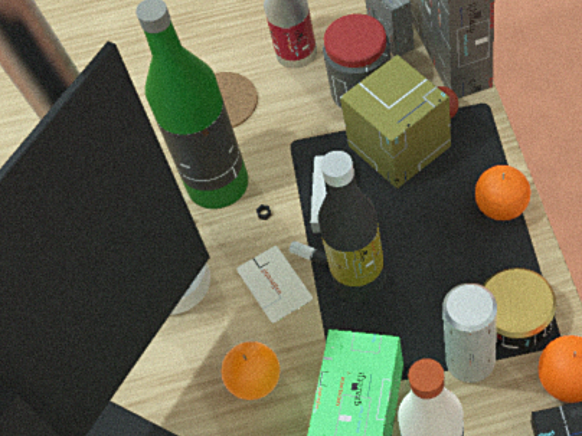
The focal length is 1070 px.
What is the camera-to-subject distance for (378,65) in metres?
1.260

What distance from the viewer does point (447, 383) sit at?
1.125 m

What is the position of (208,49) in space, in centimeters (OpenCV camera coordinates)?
(-10.6, -22.0, 142.4)

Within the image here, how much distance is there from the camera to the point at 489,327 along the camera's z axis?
1017 mm

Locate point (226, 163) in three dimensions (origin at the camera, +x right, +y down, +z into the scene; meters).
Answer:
(-0.072, -0.062, 1.229)

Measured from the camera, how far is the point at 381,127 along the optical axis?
1196 mm

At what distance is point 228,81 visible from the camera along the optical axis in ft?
4.546

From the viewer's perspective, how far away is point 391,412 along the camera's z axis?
3.536 feet

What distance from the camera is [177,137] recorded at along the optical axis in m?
1.171

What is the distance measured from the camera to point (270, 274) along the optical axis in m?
1.229

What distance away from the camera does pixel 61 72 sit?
0.908 metres
